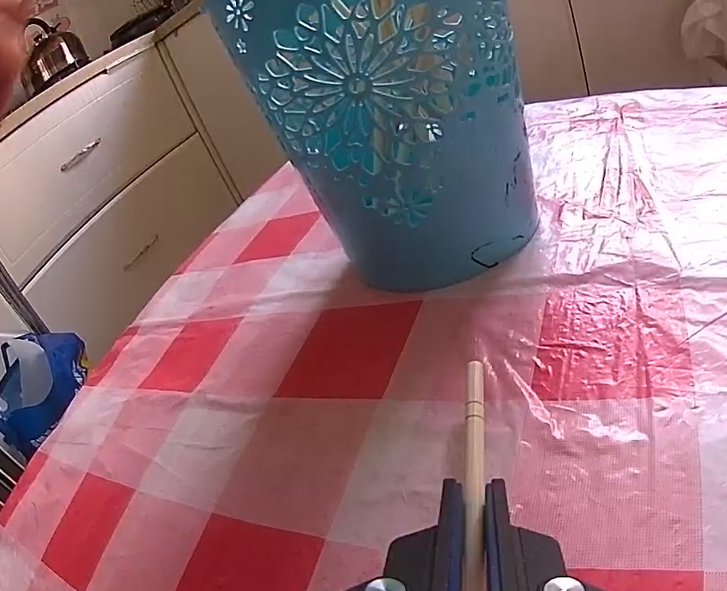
<question>Measure the straight-line distance from pixel <611, 40> to pixel <258, 166>. (in mm)</question>
<answer>1067 mm</answer>
<question>Answer this for the image: pixel <605, 315> closer to the camera than pixel <238, 90>?</question>
<answer>Yes</answer>
<question>What distance is pixel <185, 562> from the camera at? (in mm)</question>
<answer>157 mm</answer>
